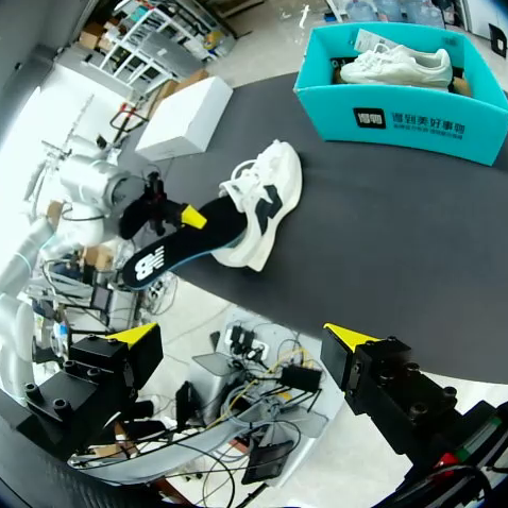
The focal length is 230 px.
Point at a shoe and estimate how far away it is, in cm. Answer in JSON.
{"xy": [264, 188], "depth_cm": 41.7}
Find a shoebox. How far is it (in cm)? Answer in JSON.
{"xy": [181, 128], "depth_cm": 63.0}
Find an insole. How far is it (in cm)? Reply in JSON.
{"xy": [190, 242], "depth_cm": 35.6}
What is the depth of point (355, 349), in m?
0.07
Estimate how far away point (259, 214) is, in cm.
41.3
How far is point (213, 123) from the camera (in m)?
0.67
